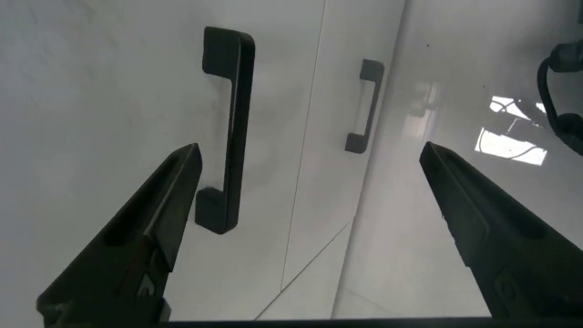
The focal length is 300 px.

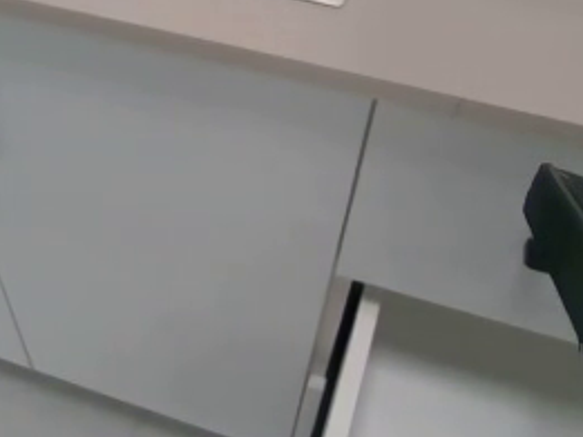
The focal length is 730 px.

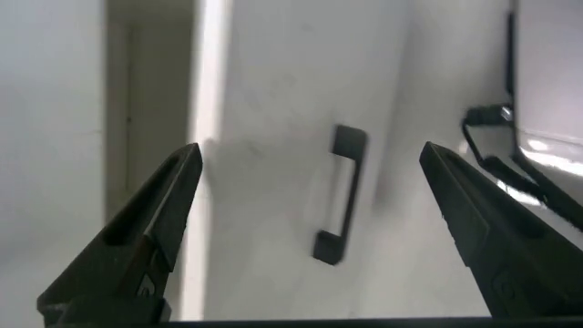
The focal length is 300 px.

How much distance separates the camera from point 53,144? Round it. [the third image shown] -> 16 centimetres
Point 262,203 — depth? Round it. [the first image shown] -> 21 centimetres
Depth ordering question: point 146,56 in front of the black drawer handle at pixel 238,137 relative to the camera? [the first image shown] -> yes
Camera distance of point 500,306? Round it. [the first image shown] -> 8 centimetres
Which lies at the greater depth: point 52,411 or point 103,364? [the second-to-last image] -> point 52,411
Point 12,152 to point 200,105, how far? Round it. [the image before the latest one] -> 21 centimetres
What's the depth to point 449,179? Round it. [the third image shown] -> 10 centimetres
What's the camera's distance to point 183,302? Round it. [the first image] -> 17 centimetres
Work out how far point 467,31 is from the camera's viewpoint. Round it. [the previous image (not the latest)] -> 52 centimetres
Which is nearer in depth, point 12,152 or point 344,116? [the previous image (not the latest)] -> point 344,116
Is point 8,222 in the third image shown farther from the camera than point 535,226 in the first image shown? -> yes
